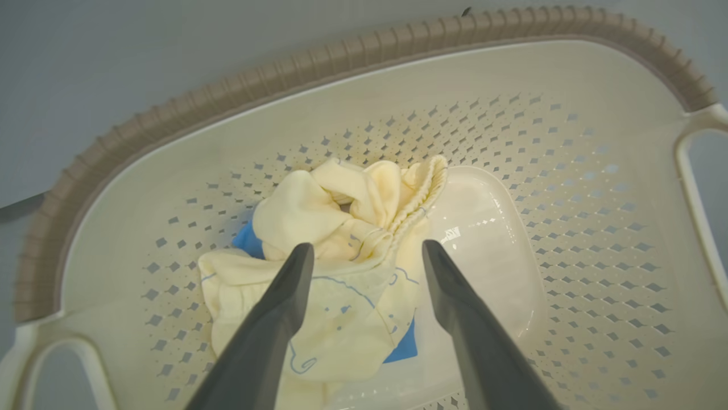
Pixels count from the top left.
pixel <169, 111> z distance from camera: 9.7 centimeters
